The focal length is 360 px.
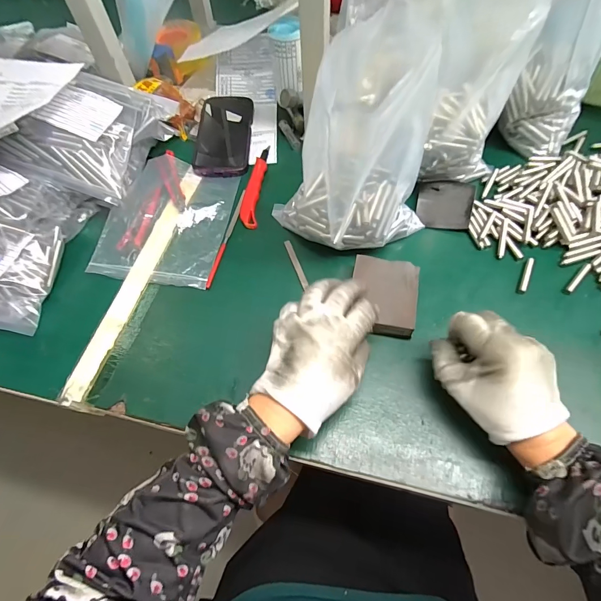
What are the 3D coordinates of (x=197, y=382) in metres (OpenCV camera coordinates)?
(-0.108, 0.086, 0.374)

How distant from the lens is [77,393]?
358 mm

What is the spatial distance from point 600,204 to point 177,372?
1.717 ft

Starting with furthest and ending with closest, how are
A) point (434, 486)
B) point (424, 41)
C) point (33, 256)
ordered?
1. point (33, 256)
2. point (434, 486)
3. point (424, 41)

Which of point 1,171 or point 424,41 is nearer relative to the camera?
point 424,41

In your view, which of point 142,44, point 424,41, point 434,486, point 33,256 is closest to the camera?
point 424,41

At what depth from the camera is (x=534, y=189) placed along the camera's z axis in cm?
44.7

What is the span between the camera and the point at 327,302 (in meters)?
0.317

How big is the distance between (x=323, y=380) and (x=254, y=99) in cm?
51.8

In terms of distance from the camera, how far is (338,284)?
0.334 metres

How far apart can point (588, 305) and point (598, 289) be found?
26 millimetres

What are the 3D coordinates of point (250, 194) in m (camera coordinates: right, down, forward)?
(-0.066, -0.141, 0.475)

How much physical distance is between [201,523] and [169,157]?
1.564 ft

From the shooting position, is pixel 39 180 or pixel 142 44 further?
pixel 142 44

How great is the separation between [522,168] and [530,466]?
386mm

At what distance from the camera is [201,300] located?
0.409m

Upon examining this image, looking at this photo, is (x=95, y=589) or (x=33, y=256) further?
(x=33, y=256)

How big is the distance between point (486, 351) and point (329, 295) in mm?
134

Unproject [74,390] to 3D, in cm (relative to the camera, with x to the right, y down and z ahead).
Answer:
(-22.8, 9.1, 35.9)

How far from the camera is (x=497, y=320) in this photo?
292mm

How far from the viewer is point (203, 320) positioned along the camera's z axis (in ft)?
1.322

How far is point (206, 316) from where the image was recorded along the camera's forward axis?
1.329 ft

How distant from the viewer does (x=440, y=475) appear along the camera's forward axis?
30.1cm
